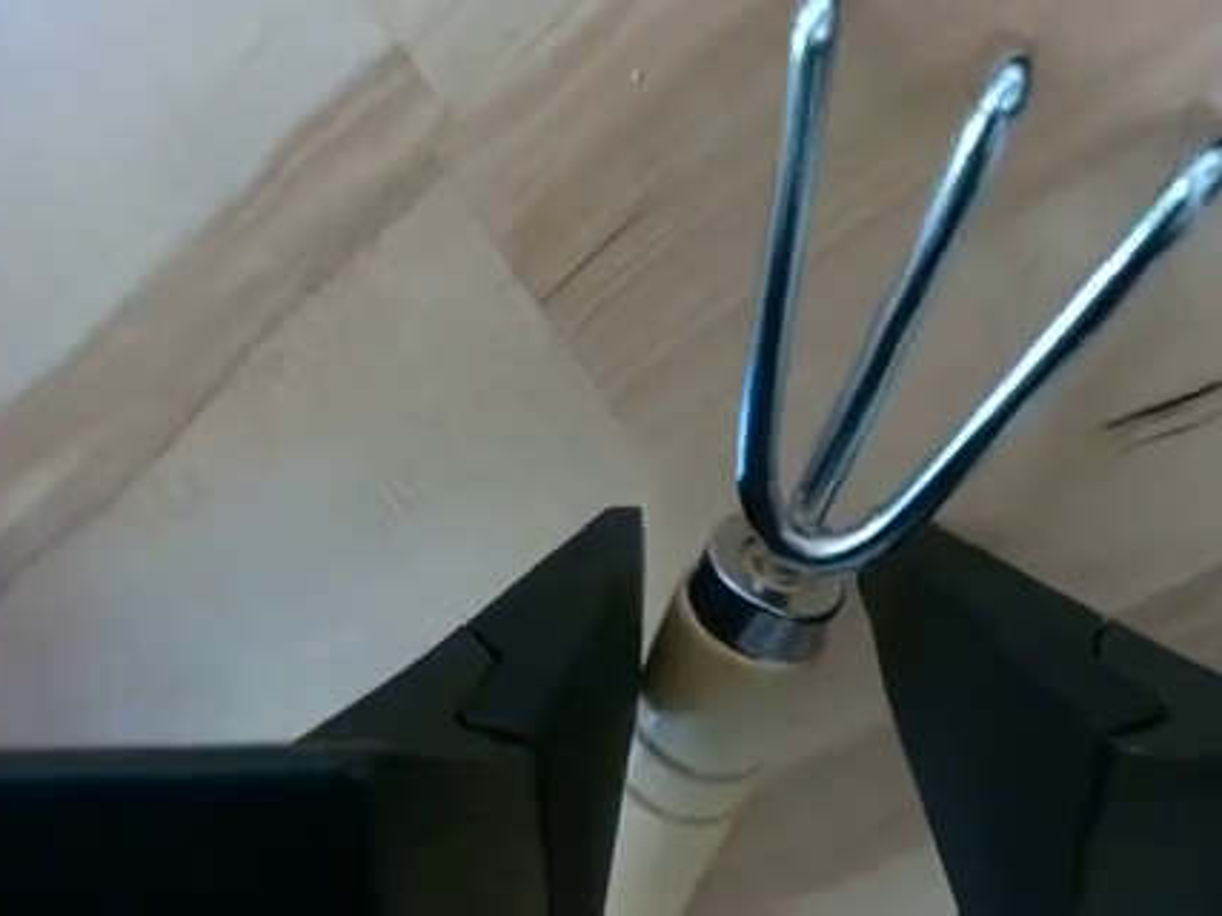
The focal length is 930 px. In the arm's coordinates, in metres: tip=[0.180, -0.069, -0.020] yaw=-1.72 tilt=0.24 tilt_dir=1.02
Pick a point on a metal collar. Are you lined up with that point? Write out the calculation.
Metal collar: at (768, 608)
Spot straight below the gripper: (780, 549)
Error right in the image ≈ 0.001 m
Error up in the image ≈ 0.001 m
Image right, in the arm's axes = (cos(yaw), sin(yaw)) = (cos(-1.72), sin(-1.72)) = (-0.149, -0.989)
Image up, in the arm's axes = (-sin(yaw), cos(yaw)) = (0.989, -0.149)
Move = error right × image right + error up × image up = 0.001 × (-0.149, -0.989) + 0.001 × (0.989, -0.149) = (0.001, -0.001) m
New position = tip + move = (0.180, -0.069) + (0.001, -0.001) = (0.181, -0.070) m
Length of the move = √(0.001² + (-0.001)²) = 0.001 m
Lined up (within 0.02 m)? 0.001 < 0.02, so yes
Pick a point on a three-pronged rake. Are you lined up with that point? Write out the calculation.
Three-pronged rake: at (900, 316)
Spot straight below the gripper: (780, 549)
Error right in the image ≈ 0.012 m
Error up in the image ≈ 0.029 m
Image right, in the arm's axes = (cos(yaw), sin(yaw)) = (cos(-1.72), sin(-1.72)) = (-0.149, -0.989)
Image up, in the arm's axes = (-sin(yaw), cos(yaw)) = (0.989, -0.149)
Move = error right × image right + error up × image up = 0.012 × (-0.149, -0.989) + 0.029 × (0.989, -0.149) = (0.027, -0.016) m
New position = tip + move = (0.180, -0.069) + (0.027, -0.016) = (0.207, -0.085) m
Length of the move = √(0.027² + (-0.016)²) = 0.031 m
Lined up (within 0.02 m)? 0.031 ≥ 0.02, so no
